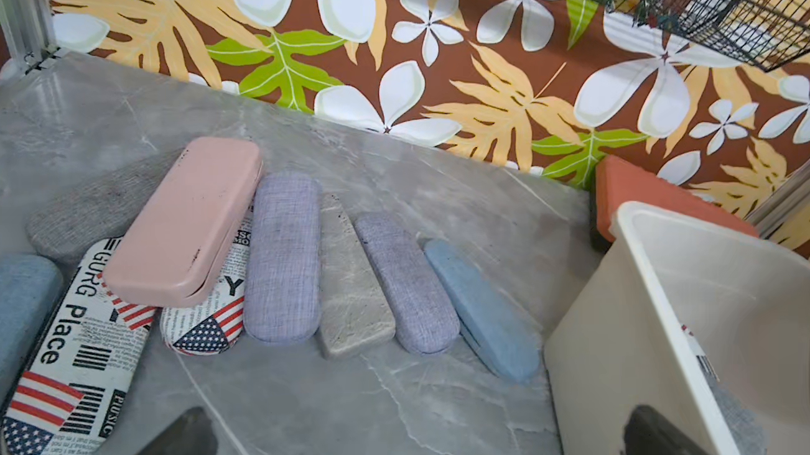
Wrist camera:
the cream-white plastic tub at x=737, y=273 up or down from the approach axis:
down
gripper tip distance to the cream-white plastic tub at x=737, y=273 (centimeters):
43.3
